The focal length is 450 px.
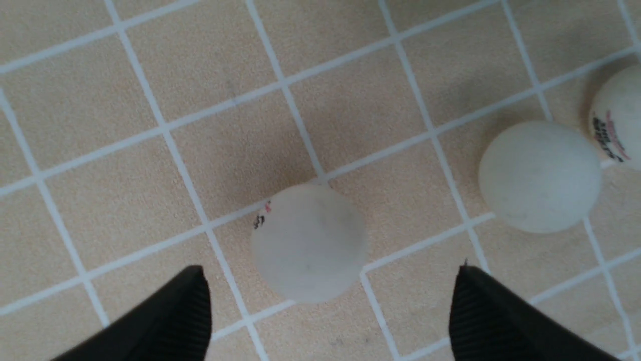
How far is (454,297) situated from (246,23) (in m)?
0.121

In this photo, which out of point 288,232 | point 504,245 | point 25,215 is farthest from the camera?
point 504,245

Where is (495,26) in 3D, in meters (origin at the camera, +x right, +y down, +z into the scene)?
(0.068, -0.063, 0.180)

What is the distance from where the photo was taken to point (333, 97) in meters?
0.173

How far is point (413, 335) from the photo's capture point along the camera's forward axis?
179 mm

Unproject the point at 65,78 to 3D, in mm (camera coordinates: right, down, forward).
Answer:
(-92, -39, 162)

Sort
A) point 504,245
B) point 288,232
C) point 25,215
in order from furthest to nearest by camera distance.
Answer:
1. point 504,245
2. point 25,215
3. point 288,232

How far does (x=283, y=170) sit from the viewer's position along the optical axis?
17.2cm

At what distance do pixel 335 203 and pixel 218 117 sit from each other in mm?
59

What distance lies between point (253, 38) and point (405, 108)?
64mm

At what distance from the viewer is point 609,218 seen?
7.40 inches

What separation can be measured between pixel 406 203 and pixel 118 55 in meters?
0.120

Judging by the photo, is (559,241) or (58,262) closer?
(58,262)

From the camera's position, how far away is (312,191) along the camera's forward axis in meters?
0.146

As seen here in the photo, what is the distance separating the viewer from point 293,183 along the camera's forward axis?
17.3 centimetres

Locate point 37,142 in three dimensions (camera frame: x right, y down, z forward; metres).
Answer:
(-0.101, -0.016, 0.161)

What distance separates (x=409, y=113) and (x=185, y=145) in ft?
0.283

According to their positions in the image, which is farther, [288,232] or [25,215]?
[25,215]

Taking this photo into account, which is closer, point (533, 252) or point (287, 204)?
point (287, 204)

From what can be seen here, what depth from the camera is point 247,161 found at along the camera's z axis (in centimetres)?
17.0

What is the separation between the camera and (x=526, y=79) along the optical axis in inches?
7.18

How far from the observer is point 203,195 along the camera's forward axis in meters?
0.169
